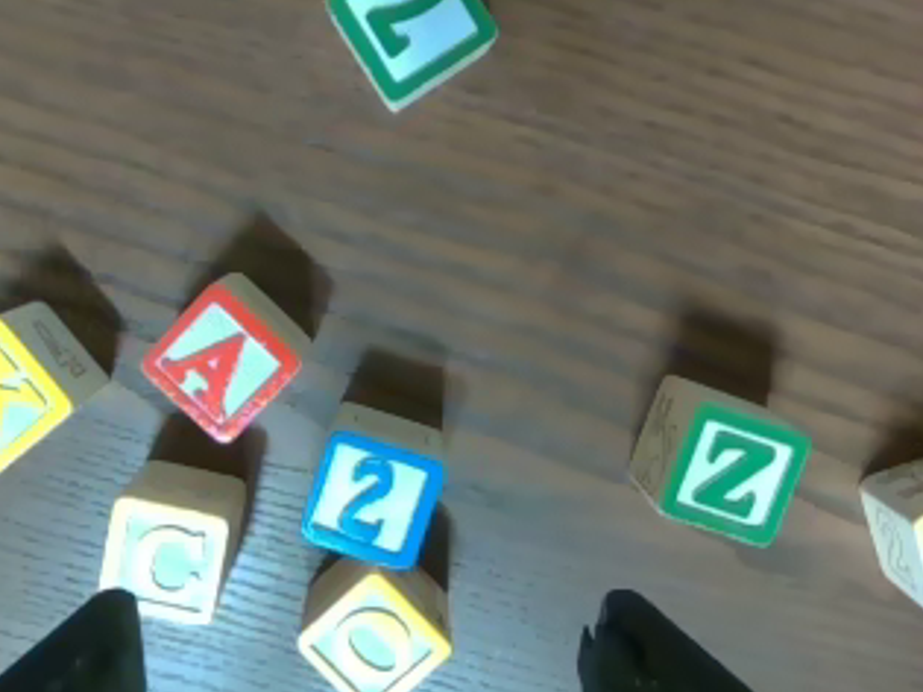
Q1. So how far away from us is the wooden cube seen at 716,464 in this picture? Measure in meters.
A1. ~0.229 m

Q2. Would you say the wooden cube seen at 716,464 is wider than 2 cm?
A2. yes

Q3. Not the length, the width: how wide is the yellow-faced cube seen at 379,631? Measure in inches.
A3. ~1.4 in

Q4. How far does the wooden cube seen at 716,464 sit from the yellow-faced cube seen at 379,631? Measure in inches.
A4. ~3.6 in

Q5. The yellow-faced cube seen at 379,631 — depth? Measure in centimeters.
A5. ~23.9 cm

